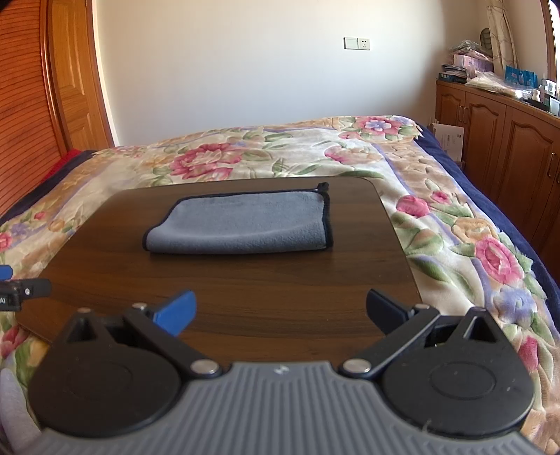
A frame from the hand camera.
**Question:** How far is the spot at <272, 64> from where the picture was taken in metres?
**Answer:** 1.409

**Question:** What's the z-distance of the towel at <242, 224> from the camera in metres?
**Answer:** 0.409

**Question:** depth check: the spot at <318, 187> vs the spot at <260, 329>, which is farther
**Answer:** spot at <318, 187>

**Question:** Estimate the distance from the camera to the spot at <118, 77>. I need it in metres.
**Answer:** 1.423

